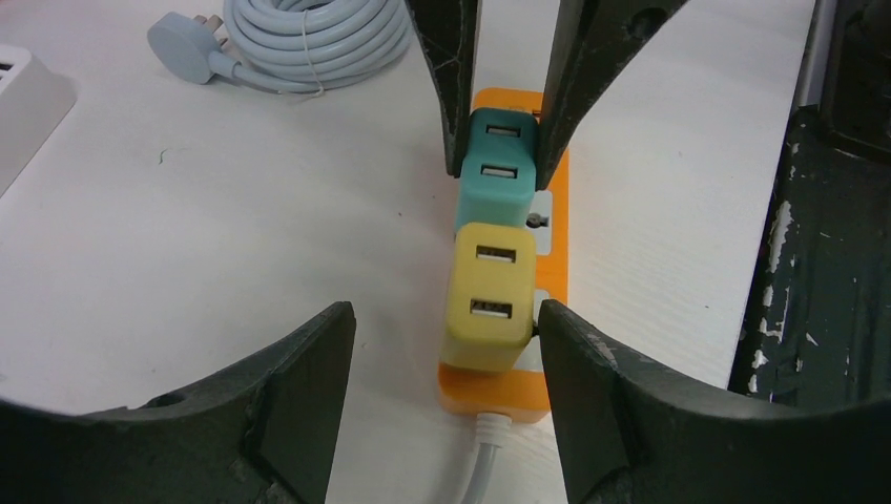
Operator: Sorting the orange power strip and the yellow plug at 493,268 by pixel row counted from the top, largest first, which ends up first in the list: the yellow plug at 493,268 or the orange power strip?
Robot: the orange power strip
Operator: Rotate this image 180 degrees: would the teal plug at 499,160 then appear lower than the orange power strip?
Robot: yes
